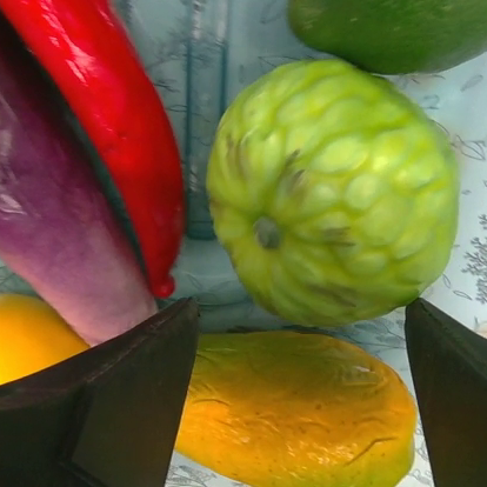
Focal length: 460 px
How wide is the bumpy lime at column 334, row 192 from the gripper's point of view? 6.8 centimetres.
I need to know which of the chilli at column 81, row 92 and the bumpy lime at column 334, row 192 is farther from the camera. The chilli.
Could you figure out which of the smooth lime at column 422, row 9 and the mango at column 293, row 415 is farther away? The mango.
